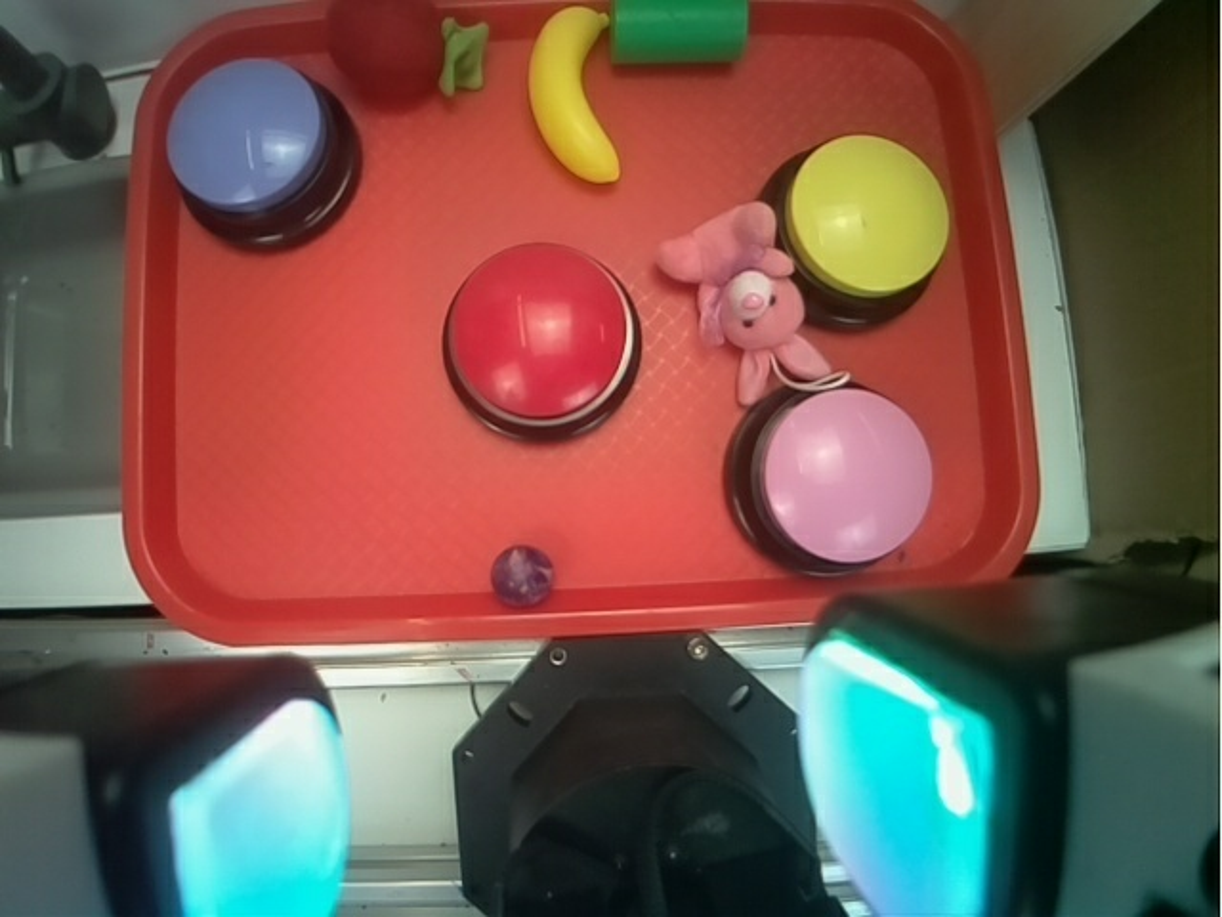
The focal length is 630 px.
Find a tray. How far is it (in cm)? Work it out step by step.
Location: (316, 495)
Endpoints: (127, 326), (1018, 310)
Span in the image = √((1018 - 127)² + (326 - 310)²) = 891 px
Actual span ≈ 41.1 cm
Depth = focal length · actual span / span in the image = 630 · 41.1 / 891 = 29.1 cm
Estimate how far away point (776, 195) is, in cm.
27.8
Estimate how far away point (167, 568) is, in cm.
27.0
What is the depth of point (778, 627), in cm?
28.7
